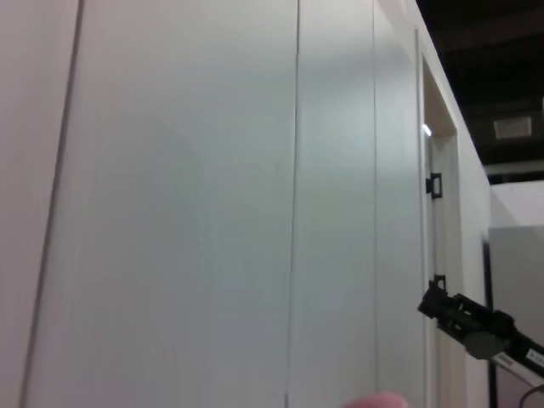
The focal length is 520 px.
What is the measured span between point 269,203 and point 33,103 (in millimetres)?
270

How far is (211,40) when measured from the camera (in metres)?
0.46

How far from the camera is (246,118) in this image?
495mm

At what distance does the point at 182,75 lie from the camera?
1.353 ft

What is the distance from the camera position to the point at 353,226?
753 millimetres

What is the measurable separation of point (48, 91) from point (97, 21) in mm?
66

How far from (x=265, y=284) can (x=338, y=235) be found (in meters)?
0.22

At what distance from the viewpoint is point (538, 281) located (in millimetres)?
1698

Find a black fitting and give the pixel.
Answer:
(436,186)

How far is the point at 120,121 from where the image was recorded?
0.35m

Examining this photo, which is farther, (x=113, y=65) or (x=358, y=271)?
(x=358, y=271)

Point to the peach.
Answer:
(379,399)

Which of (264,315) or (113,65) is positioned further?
(264,315)

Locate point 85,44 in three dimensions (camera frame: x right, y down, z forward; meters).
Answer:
(-0.116, -0.104, 0.336)

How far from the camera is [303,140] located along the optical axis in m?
0.61

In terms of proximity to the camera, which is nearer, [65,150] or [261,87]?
[65,150]

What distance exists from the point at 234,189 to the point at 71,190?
178 millimetres

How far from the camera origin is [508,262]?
5.843ft

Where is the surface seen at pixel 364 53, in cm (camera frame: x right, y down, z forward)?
(15.6, -24.4, 83.0)
